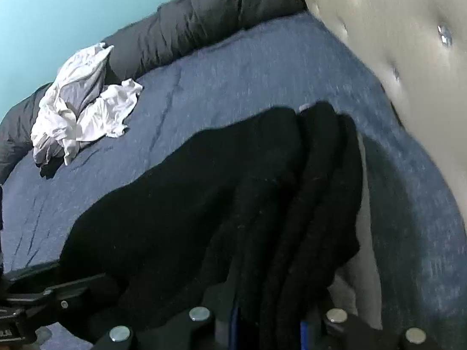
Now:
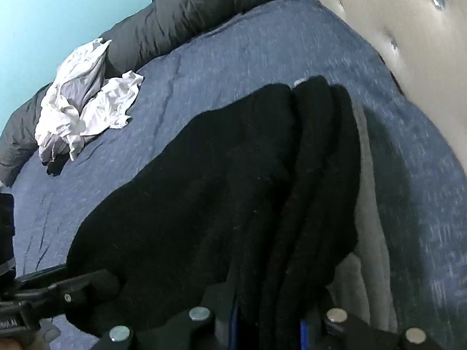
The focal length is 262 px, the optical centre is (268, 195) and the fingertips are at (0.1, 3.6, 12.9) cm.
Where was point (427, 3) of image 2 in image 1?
[434, 38]
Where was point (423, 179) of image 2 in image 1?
[417, 212]
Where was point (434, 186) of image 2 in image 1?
[428, 220]
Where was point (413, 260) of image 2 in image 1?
[403, 291]
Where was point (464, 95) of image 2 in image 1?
[463, 133]
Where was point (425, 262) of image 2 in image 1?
[415, 294]
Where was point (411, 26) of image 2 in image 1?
[415, 58]
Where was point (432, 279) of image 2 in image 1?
[421, 311]
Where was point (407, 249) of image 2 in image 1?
[397, 281]
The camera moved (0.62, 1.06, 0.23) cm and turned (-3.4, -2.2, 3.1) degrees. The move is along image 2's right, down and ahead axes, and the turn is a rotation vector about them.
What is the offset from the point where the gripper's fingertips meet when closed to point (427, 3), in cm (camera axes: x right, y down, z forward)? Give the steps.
Same point in image 1: (434, 38)
Lens distortion: too large to triangulate
Estimated depth ≈ 14.2 cm
Right of the camera ≈ 13.3 cm
Down from the camera ≈ -16.1 cm
Offset = (right, down, depth) − fingertips = (13.3, -16.1, 14.2) − (0.1, 3.6, 12.9) = (13.2, -19.7, 1.3) cm
Would closing now pinch that exact spot? no
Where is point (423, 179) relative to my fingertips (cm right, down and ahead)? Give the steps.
Same point in image 1: (417, 212)
Lens distortion: too large to triangulate
Estimated depth ≈ 20.8 cm
Right of the camera ≈ 14.1 cm
Down from the camera ≈ -1.4 cm
Offset = (right, down, depth) − fingertips = (14.1, -1.4, 20.8) − (0.1, 3.6, 12.9) = (14.0, -5.0, 7.9) cm
Would closing now pinch that exact spot? no
